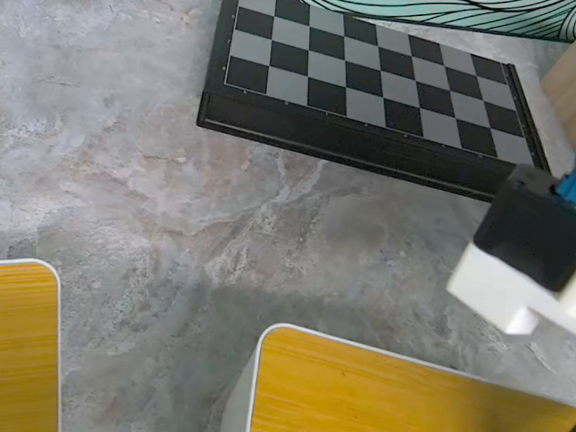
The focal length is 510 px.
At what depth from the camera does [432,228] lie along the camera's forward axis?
44.8 centimetres

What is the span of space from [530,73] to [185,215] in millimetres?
478

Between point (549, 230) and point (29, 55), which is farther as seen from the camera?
point (29, 55)

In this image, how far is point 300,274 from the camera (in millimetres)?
382

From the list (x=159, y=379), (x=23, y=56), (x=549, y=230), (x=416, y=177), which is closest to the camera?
(x=549, y=230)

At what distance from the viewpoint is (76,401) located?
11.36 inches

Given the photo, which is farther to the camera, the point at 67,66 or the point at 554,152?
the point at 554,152

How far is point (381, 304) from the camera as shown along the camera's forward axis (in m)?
0.39

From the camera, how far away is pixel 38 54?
41.6 centimetres

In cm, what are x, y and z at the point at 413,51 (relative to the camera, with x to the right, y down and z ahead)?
(12.2, -15.4, 51.6)

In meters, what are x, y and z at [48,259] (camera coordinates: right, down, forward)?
(-0.159, 0.027, 0.326)

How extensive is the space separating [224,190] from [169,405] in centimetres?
15.9

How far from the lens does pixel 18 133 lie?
36.9 cm

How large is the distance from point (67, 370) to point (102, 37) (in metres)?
0.29

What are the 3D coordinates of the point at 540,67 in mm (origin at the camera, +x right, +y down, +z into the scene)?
(305, -171, 650)

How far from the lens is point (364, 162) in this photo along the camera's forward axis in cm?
45.8

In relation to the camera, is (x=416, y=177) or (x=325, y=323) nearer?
(x=325, y=323)

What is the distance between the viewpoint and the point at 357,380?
10.30 inches

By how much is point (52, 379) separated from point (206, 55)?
0.35 m

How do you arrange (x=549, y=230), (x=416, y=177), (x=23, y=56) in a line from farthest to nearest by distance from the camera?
1. (x=416, y=177)
2. (x=23, y=56)
3. (x=549, y=230)

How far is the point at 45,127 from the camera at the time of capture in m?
0.38

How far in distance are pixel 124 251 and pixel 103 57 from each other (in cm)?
18.7

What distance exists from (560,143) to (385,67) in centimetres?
22.1
